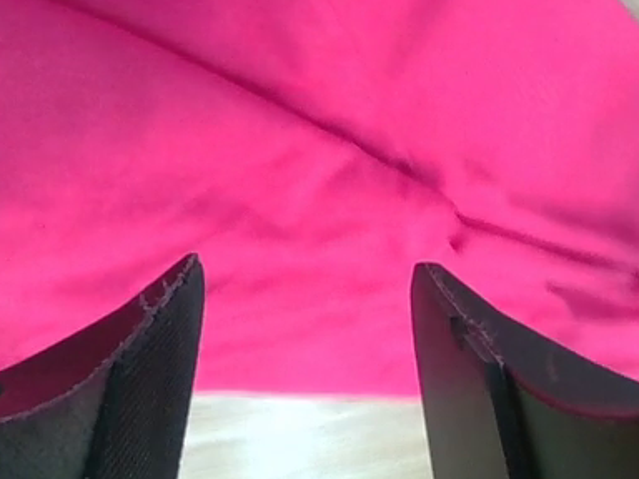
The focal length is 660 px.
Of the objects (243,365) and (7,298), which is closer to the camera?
(7,298)

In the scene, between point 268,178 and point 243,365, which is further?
point 243,365

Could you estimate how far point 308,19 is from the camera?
0.617 feet

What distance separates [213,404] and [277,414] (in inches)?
1.43

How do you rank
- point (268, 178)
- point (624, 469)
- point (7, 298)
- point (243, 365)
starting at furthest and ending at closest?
point (243, 365) → point (268, 178) → point (7, 298) → point (624, 469)

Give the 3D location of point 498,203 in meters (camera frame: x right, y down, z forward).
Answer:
(0.079, -0.016, 0.287)

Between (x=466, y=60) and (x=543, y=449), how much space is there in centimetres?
18.8

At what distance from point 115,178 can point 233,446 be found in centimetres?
15.4

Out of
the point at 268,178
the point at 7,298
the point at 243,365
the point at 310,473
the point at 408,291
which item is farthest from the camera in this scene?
the point at 310,473

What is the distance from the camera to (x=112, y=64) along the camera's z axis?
0.536ft

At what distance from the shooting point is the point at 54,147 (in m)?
0.17

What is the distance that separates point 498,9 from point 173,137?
0.413ft

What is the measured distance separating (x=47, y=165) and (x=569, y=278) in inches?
10.70

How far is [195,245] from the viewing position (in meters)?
0.21

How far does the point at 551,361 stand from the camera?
0.09 metres

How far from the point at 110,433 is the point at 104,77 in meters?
0.11

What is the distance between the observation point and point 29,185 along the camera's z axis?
168mm

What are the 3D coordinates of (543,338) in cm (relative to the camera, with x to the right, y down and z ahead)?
(3.4, 1.5, 10.0)

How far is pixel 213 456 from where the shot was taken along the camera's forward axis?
0.942 ft

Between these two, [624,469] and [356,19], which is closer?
[624,469]

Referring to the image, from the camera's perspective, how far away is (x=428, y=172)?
0.25 m

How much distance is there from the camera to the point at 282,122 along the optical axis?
20.2cm

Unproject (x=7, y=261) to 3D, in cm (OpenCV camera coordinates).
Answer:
(-8.3, 0.6, 17.5)
